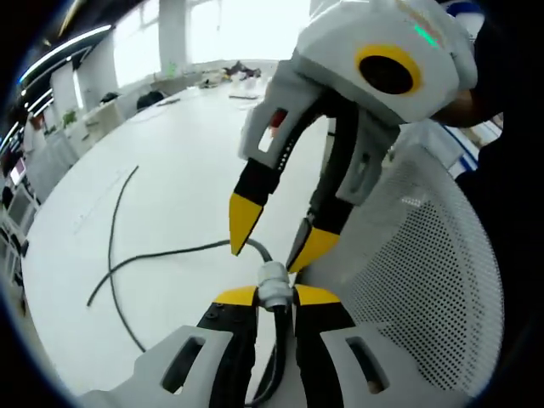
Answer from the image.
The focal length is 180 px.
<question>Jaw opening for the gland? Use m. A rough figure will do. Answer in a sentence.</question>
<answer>The estimated width of the gland is 0.02 meters.</answer>
